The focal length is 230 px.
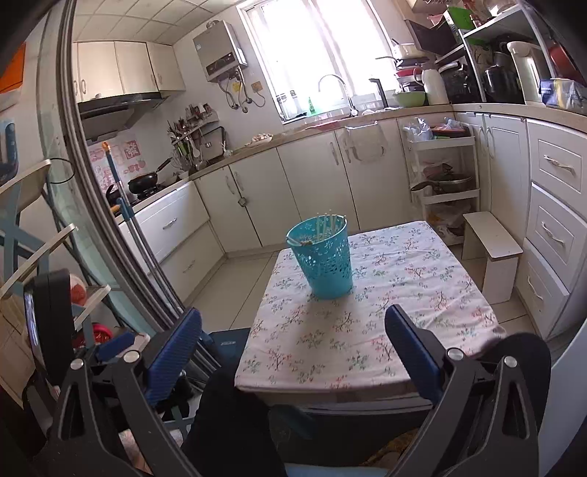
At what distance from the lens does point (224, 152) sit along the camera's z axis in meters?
1.69

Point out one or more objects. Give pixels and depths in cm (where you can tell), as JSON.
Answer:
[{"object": "rolling rack", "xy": [452, 197], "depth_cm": 90.5}, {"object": "white stool", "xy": [492, 250]}, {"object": "turquoise perforated plastic cup", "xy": [323, 256], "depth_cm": 43.7}, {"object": "floral cloth", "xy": [367, 330], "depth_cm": 38.8}]

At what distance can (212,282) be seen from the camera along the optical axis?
1631 mm

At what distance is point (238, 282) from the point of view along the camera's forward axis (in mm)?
1519

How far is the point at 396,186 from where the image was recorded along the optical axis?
3.972 feet

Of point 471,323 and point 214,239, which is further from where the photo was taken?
point 214,239

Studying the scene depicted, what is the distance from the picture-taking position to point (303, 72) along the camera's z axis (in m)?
1.45

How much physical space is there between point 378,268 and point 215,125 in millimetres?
1923

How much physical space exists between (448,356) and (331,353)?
0.34 metres

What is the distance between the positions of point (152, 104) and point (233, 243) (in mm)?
1390

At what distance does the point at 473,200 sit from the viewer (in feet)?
3.08

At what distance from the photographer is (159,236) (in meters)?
1.20

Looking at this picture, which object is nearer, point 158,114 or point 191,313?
point 191,313

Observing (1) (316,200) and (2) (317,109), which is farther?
(2) (317,109)

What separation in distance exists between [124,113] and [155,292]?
5.092 ft

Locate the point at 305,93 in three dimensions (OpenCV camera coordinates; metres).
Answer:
(0.096, -1.247, 1.539)

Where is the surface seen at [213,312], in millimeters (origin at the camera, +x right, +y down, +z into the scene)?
(-506, 419, 1308)

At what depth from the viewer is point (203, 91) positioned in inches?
63.05
